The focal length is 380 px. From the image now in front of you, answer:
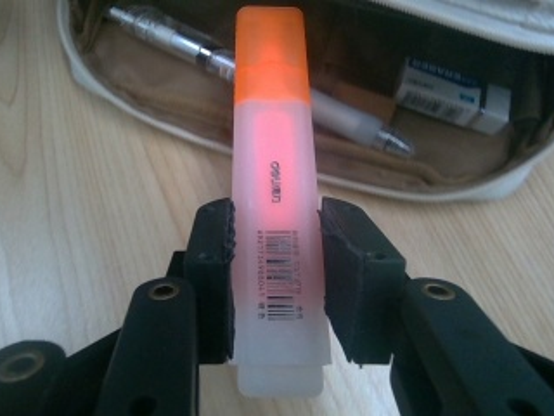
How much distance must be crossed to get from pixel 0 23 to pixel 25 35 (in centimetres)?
1.7

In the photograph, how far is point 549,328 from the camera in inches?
5.63

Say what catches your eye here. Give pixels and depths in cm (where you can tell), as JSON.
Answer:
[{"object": "clear mechanical pencil", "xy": [163, 40]}, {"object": "open pencil case", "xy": [482, 163], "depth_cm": 16.0}, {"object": "printed sleeve", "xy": [452, 94], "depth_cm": 16.2}]

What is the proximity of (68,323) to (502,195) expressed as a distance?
6.95 inches

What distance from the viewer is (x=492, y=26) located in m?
0.10

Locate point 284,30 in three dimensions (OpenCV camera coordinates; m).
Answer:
(0.002, -0.051, 0.108)

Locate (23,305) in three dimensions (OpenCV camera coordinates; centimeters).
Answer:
(-9.4, 3.6, 13.1)

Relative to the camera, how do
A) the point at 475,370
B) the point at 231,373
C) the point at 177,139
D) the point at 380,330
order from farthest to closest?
the point at 177,139, the point at 231,373, the point at 380,330, the point at 475,370

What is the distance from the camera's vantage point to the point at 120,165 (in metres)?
0.16

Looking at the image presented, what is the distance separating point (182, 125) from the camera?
16.4 cm

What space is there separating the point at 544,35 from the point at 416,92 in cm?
6.1

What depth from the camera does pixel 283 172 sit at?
0.09 metres

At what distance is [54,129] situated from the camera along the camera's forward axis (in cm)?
16.0

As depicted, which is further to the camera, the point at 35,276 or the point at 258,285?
the point at 35,276

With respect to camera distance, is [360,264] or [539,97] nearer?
[360,264]

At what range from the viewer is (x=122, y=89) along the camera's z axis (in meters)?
0.17

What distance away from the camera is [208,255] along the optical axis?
0.223 feet

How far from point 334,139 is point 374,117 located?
0.72 inches
